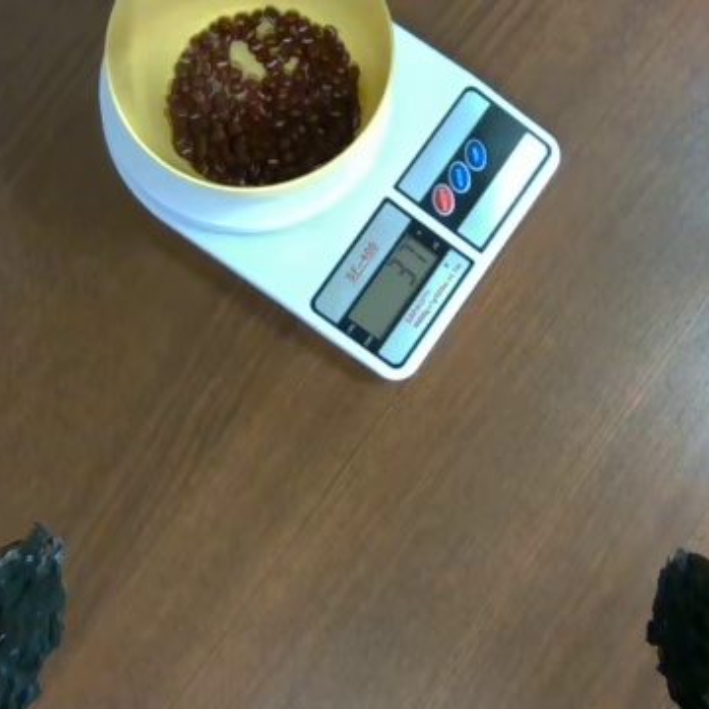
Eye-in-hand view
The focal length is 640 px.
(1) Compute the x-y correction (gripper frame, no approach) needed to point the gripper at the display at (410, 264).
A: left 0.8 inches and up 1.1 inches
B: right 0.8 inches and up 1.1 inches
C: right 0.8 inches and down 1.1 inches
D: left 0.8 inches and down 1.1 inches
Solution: C
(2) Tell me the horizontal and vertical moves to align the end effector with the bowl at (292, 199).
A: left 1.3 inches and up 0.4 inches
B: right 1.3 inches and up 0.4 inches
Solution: A
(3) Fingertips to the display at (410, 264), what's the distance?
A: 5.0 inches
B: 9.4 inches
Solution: B
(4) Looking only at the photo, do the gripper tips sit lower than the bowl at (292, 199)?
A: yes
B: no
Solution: A
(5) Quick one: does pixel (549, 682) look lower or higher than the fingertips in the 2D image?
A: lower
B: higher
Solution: A
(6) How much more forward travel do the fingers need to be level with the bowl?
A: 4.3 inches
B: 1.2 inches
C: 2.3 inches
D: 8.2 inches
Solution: D
